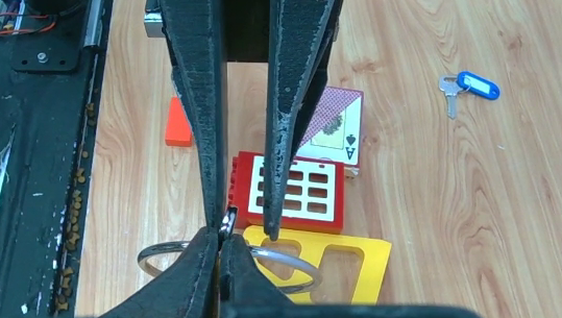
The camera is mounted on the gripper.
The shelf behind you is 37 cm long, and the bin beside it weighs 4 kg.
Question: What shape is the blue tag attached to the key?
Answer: The blue tag is an elongated oval with rounded ends.

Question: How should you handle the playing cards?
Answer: Grip gently by the edges, without bending them

Question: How far from the table at 531,252 is the surface at 117,2 in centimetres? Return JSON.
Answer: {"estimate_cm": 50.7}

Question: Say the depth of the surface at 145,267. I need it in centimetres. Return JSON.
Answer: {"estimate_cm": 36.6}

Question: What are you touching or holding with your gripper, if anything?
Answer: Apparently a metal ring

Question: please estimate depth for the table at 531,252
I need it in centimetres. Return JSON.
Answer: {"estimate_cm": 42.5}

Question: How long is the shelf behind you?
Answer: 37 cm

Question: From this vantage point, how far off is the surface at 117,2 in centimetres? Return JSON.
Answer: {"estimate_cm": 51.7}

